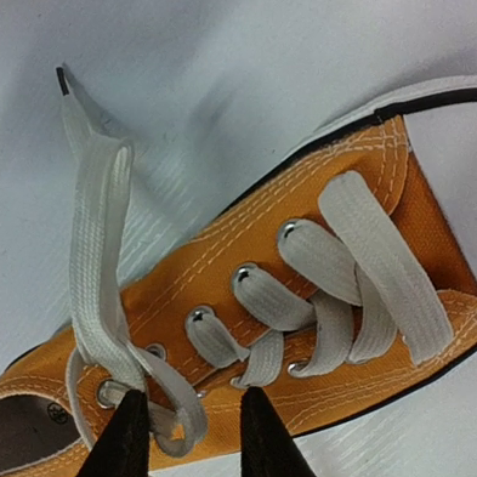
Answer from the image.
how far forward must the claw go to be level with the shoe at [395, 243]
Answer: 1.0 cm.
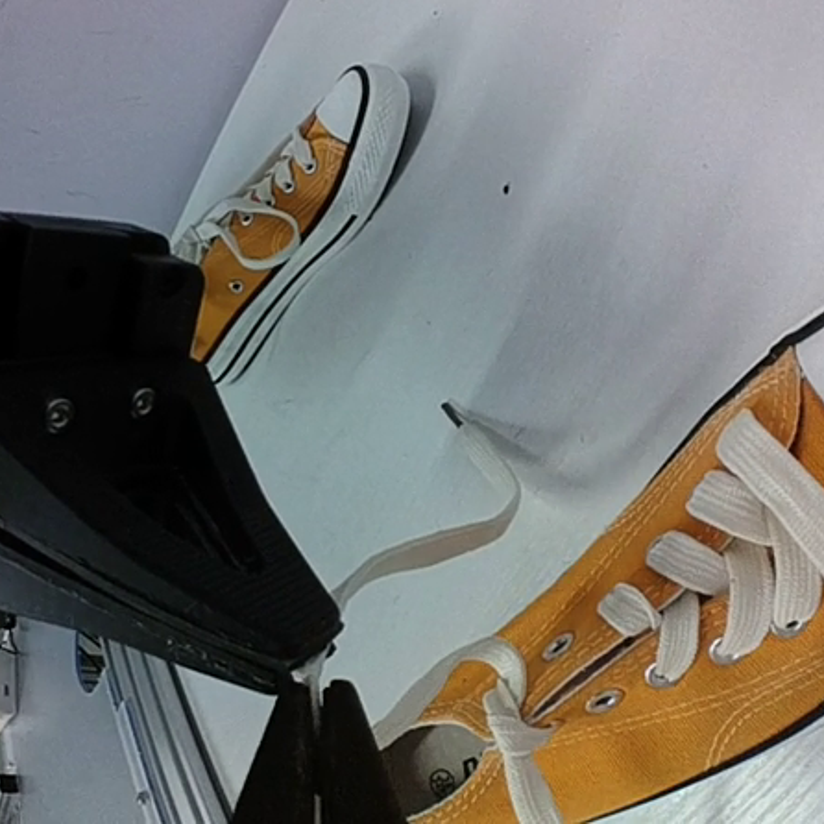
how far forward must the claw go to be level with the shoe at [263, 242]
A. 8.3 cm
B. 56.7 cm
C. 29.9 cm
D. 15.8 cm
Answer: C.
